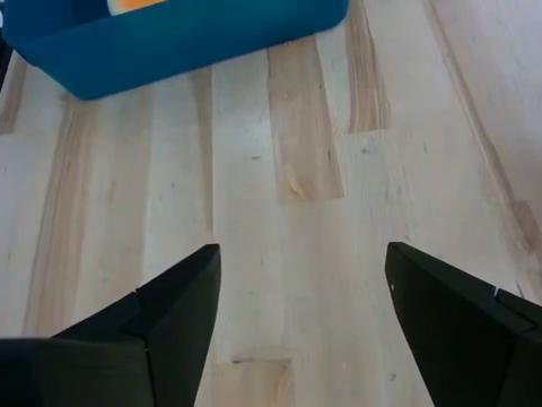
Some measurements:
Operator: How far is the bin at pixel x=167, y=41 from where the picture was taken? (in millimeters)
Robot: 264
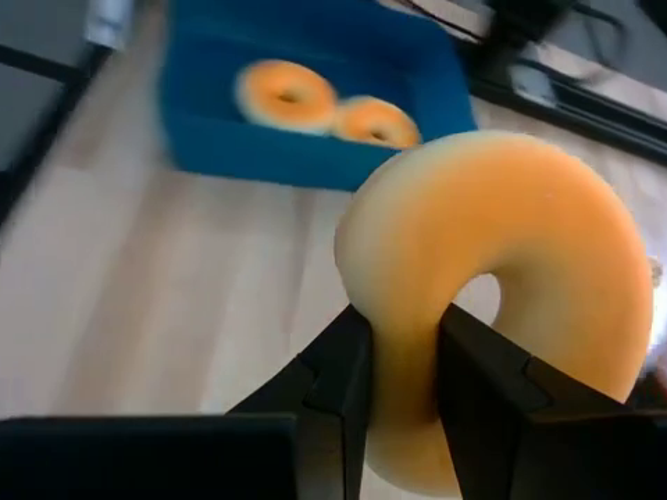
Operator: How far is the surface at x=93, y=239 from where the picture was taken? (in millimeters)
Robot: 309
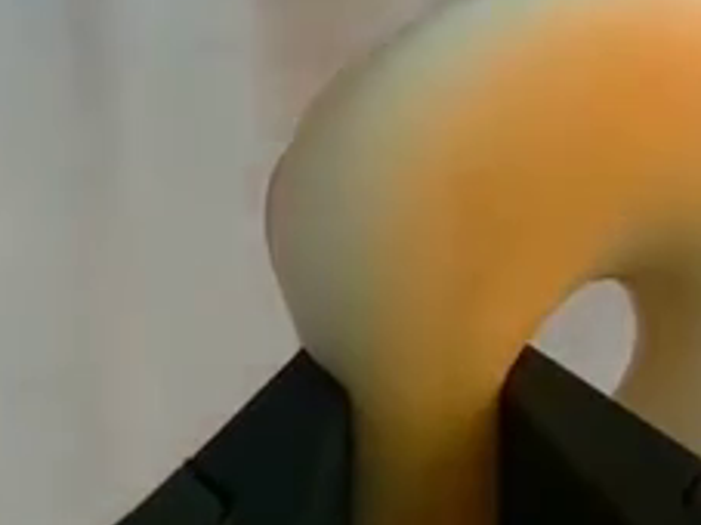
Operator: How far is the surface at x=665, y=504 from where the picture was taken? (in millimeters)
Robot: 70
